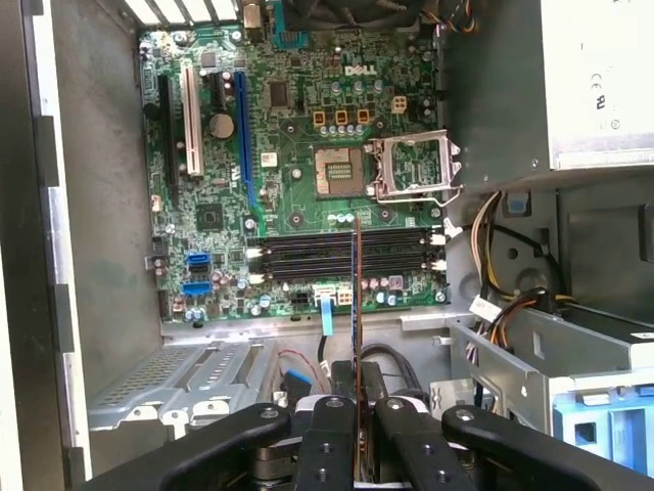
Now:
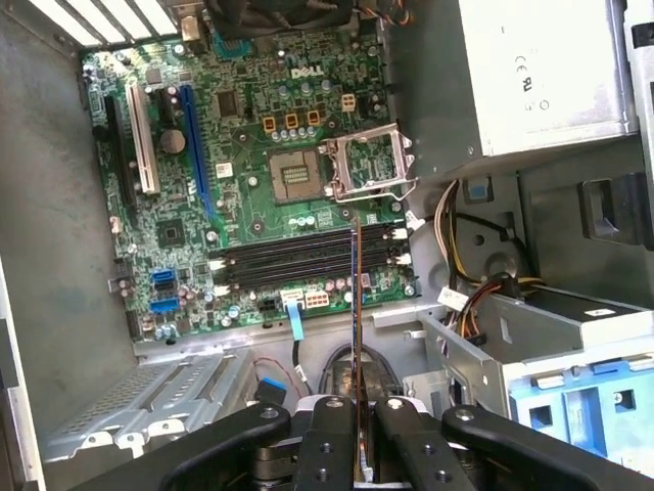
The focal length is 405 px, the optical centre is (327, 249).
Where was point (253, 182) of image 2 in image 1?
[297, 174]
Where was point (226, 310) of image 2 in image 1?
[257, 299]
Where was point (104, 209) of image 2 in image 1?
[146, 186]
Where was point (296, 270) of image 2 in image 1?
[331, 266]
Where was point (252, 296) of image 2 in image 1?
[285, 287]
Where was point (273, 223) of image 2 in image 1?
[312, 217]
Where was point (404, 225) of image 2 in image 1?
[441, 231]
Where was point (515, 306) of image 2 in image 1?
[552, 322]
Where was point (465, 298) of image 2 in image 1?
[497, 309]
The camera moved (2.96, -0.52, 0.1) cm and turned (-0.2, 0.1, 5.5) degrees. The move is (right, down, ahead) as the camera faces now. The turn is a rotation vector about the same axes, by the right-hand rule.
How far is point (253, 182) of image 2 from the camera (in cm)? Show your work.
In image 1: (297, 174)
Lens distortion: small
Without the rotation = (297, 174) rotated by (0.2, -0.1, -5.5) degrees = (289, 176)
Parallax in x = 289 − 253 = 36 px
Pixels from centre = 289 − 327 = -38 px
Depth = (focal length × move right − pixels from centre × move ahead) ÷ parallax = (405 × 2.96 − (-38) × 0.1) ÷ 36 = (1198.8 − (-3.8)) ÷ 36 = 1202.6 ÷ 36 = 33.4 cm
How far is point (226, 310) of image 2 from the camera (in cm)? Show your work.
In image 1: (257, 299)
Lens distortion: small
Without the rotation = (257, 299) rotated by (0.2, -0.1, -5.5) degrees = (261, 304)
Parallax in x = 261 − 226 = 35 px
Pixels from centre = 261 − 327 = -66 px
Depth = (focal length × move right − pixels from centre × move ahead) ÷ parallax = (405 × 2.96 − (-66) × 0.1) ÷ 35 = (1198.8 − (-6.6)) ÷ 35 = 1205.4 ÷ 35 = 34.4 cm
